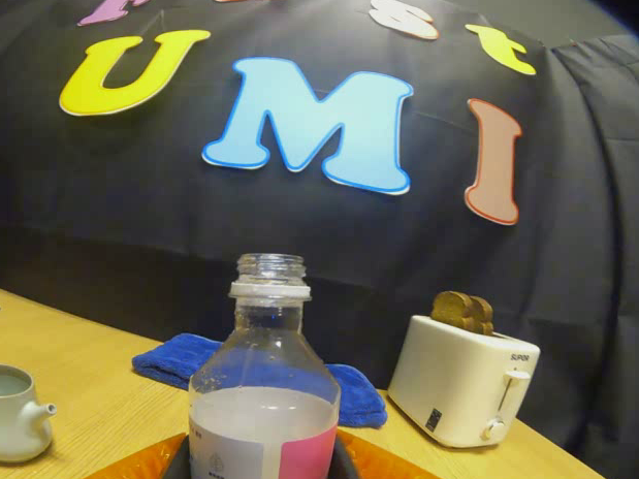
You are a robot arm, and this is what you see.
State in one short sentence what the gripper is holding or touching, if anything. The gripper appears to be holding a clear, uncapped plastic bottle.
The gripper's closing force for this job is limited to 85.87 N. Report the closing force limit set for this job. 85.87 N
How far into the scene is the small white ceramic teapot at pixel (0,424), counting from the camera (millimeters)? 103 millimetres
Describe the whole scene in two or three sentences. A clear bottle with no cap stands out in the foreground, in front of a wooden tabletop with a folded blue towel, a white toaster holding brown bread slices, and a small pale pot with a spout. Behind the table hangs a dark cloth decorated with large colourful letters.
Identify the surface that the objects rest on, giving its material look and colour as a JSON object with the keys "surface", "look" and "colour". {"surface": "table", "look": "wood grain", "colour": "light brown"}
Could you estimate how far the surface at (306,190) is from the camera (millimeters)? 529 millimetres
